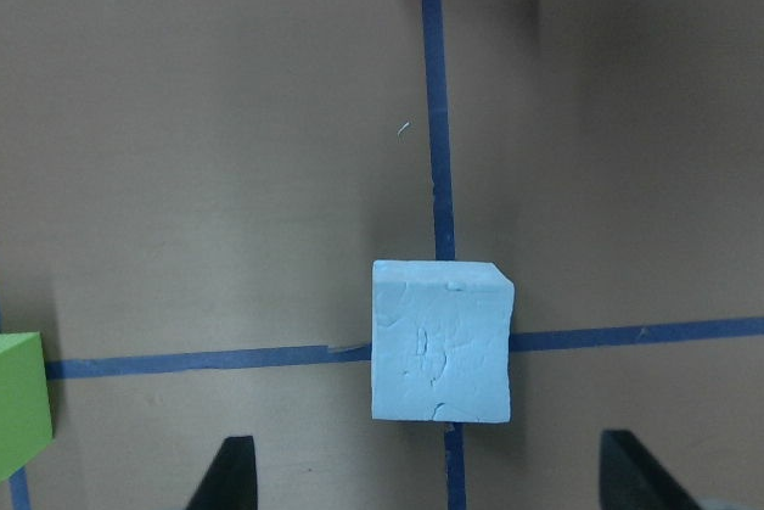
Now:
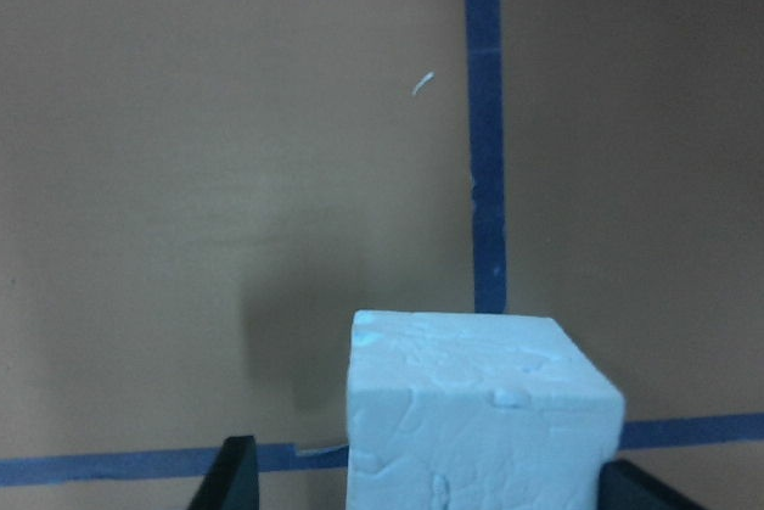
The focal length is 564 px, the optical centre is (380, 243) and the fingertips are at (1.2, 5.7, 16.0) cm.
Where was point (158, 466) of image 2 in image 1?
[243, 360]
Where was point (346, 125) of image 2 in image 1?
[360, 152]
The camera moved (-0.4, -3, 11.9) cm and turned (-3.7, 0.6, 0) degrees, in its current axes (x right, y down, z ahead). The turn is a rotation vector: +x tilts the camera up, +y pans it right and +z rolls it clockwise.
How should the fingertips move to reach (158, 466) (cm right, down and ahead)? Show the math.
Same point in image 1: (243, 360)
Lens distortion: small
With the camera's turn undone = (243, 360) rotated by (3.7, -0.6, 0) degrees = (238, 323)
Disparity in y = 323 − 466 = -143 px
Pixels from centre = 323 − 243 = 80 px
Depth = (focal length × move down − pixels from centre × move ahead) ÷ disparity = (564 × (-3) − 80 × 11.9) ÷ (-143) = (-1692 − 952) ÷ (-143) = -2644 ÷ (-143) = 18.5 cm
Right of the camera = (x − centre x) × depth ÷ focal length = (158 − 380) × 18.5 ÷ 564 = -7.3 cm
Down from the camera = (y − centre y) × depth ÷ focal length = (466 − 243) × 18.5 ÷ 564 = 7.3 cm
From the fingertips = (right, down, depth) − fingertips = (-7.3, 7.3, 18.5) − (1.2, 5.7, 16.0) = (-8.5, 1.6, 2.5) cm
Would closing now pinch that exact spot? no
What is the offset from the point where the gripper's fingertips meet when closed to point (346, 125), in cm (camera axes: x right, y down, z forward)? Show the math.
Same point in image 1: (360, 152)
Lens distortion: small, but the shift is too small to rely on once the turn is undone
Estimated depth ≈ 16.5 cm
Right of the camera = (x − centre x) × depth ÷ focal length = (346 − 380) × 16.5 ÷ 564 = -1.0 cm
Down from the camera = (y − centre y) × depth ÷ focal length = (125 − 243) × 16.5 ÷ 564 = -3.5 cm
From the fingertips = (right, down, depth) − fingertips = (-1.0, -3.5, 16.5) − (1.2, 5.7, 16.0) = (-2.2, -9.2, 0.5) cm
Would closing now pinch that exact spot? no
